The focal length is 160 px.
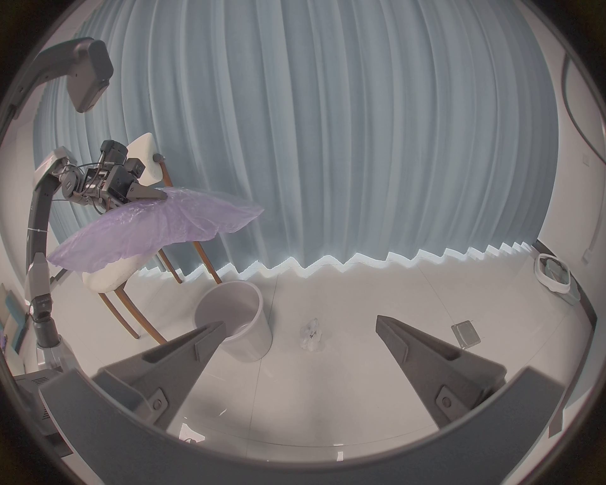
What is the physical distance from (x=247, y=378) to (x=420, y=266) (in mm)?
1027

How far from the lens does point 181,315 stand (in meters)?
0.621

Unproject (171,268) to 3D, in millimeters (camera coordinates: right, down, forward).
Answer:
(-765, 147, 789)

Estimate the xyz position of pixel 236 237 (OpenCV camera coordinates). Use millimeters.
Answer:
(-347, -31, 825)

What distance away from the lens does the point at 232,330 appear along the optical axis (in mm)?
589

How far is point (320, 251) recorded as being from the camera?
0.884 metres

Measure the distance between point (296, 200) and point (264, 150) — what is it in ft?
0.844

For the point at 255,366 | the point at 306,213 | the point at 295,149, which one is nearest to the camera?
the point at 255,366

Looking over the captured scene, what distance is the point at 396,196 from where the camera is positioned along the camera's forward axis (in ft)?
2.286

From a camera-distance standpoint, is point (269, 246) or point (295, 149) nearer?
point (295, 149)

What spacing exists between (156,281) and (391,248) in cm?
145.6

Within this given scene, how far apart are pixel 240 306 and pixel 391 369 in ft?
1.960

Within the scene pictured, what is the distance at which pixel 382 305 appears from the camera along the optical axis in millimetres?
660

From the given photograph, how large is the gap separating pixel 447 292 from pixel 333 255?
26.18 inches

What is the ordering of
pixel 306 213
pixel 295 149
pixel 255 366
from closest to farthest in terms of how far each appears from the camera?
pixel 255 366, pixel 295 149, pixel 306 213

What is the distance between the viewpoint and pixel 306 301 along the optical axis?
2.324 ft

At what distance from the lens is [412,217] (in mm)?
753

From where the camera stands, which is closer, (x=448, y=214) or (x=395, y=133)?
(x=395, y=133)

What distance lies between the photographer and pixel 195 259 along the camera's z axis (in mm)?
858

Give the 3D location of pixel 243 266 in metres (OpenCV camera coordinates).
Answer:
(-0.336, 0.134, 0.892)

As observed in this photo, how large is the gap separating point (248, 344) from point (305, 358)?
211 millimetres

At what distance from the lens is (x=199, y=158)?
1.930ft

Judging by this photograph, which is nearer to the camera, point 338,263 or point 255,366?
point 255,366
